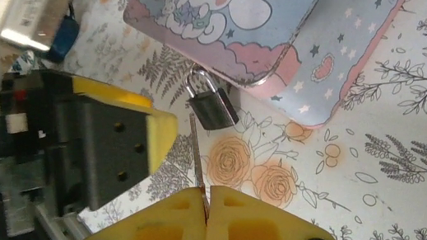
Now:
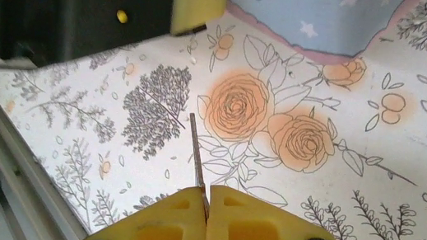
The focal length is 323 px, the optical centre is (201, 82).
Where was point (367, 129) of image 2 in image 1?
[317, 172]
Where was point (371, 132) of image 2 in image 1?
[320, 174]
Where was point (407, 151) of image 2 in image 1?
[343, 186]
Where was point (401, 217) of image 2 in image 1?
[343, 235]
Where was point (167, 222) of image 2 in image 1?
on the gripper
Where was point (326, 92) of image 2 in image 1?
[288, 146]
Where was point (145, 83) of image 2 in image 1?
hidden
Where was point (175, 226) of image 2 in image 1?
on the gripper
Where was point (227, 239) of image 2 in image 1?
on the gripper
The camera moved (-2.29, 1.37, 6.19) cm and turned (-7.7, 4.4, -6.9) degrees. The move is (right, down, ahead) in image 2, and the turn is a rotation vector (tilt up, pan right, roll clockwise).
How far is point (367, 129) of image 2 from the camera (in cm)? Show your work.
Same point in image 1: (317, 172)
Lens distortion: small
Corrected for the turn = (317, 172) rotated by (7.7, -4.4, 6.9) degrees = (278, 136)
Shift in x = 278 - 367 = -89 px
Pixels from centre = 278 - 201 = 77 px
Depth = (focal length * move right - pixels from centre * move ahead) / shift = (323 * (-2.29) - 77 * 6.19) / (-89) = (-739.67 - 476.63) / (-89) = -1216.3 / (-89) = 13.7 cm
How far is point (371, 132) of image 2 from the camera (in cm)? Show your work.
Same point in image 1: (320, 174)
Lens distortion: small
Corrected for the turn = (320, 174) rotated by (7.7, -4.4, 6.9) degrees = (281, 138)
Shift in x = 281 - 371 = -90 px
Pixels from centre = 281 - 201 = 80 px
Depth = (focal length * move right - pixels from centre * move ahead) / shift = (323 * (-2.29) - 80 * 6.19) / (-90) = (-739.67 - 495.2) / (-90) = -1234.87 / (-90) = 13.7 cm
